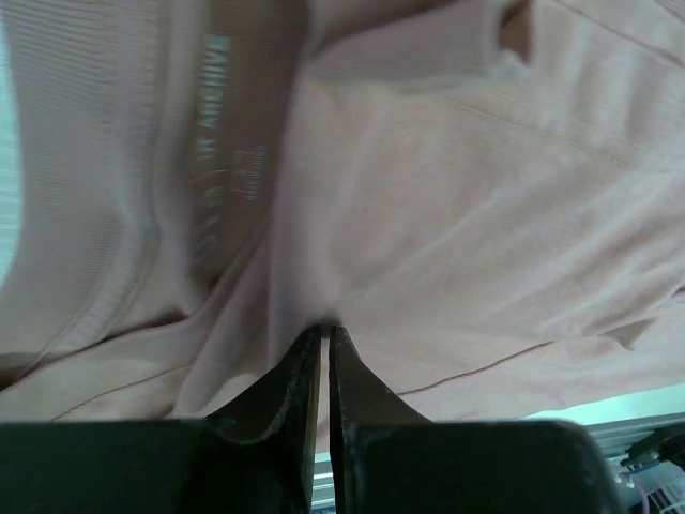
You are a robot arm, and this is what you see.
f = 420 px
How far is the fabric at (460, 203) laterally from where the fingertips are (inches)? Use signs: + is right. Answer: +1.6
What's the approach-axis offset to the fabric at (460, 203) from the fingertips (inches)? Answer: 0.6
